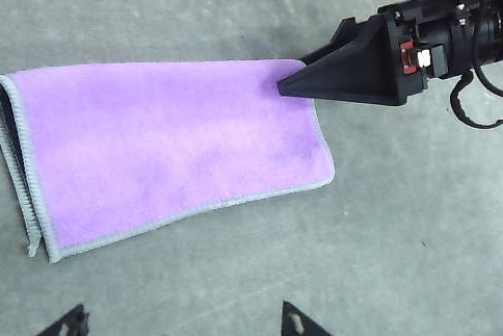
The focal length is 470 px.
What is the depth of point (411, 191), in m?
0.47
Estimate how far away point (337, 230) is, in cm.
40.3
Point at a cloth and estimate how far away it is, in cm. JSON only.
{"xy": [120, 150], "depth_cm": 31.1}
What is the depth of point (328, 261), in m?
0.39
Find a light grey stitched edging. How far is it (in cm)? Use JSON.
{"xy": [24, 175], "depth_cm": 28.1}
